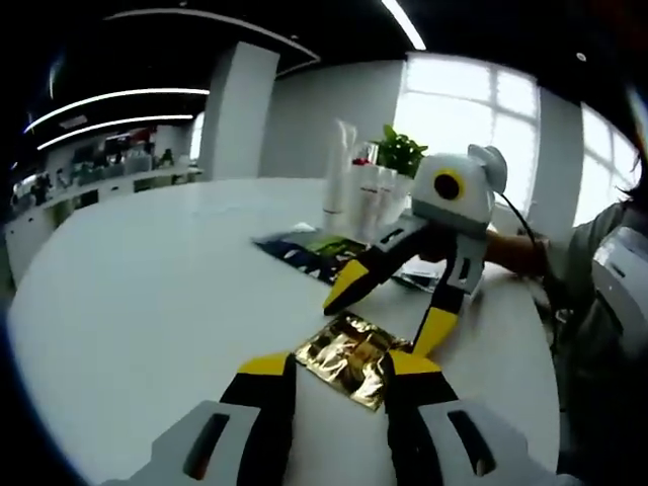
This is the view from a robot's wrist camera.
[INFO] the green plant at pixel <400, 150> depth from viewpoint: 91.5cm
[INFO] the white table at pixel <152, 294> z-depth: 13.9cm
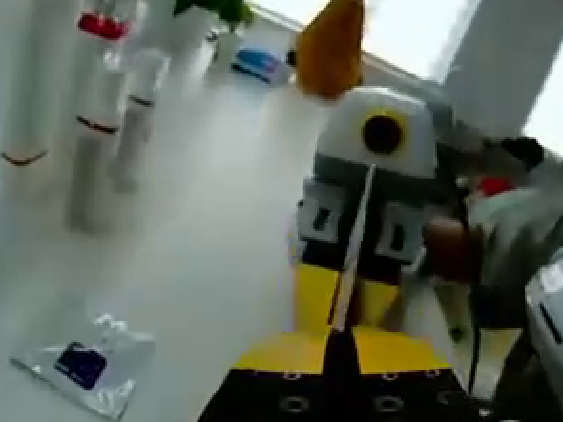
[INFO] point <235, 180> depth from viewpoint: 44.7cm
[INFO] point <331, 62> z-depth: 126.6cm
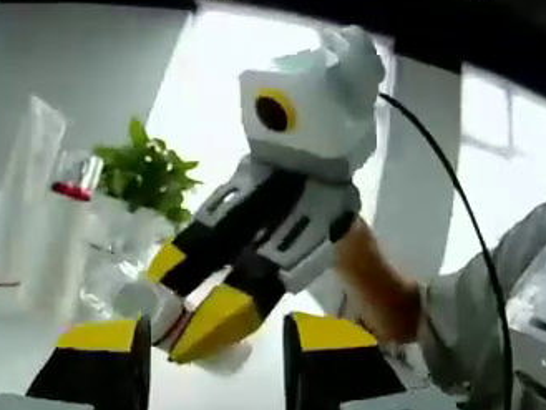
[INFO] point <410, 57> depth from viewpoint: 261.5cm
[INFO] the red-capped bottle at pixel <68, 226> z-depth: 29.9cm
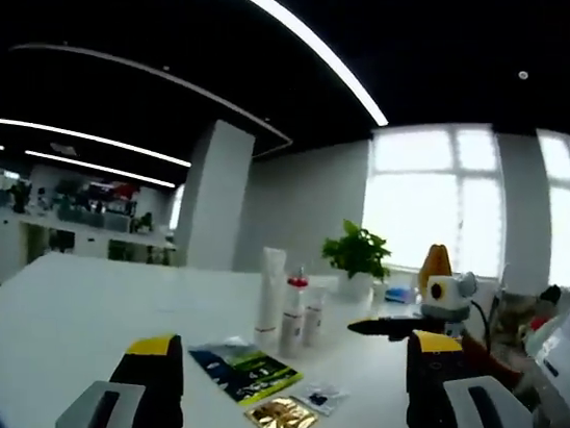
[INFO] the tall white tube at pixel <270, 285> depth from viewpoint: 38.5cm
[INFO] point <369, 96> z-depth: 192.7cm
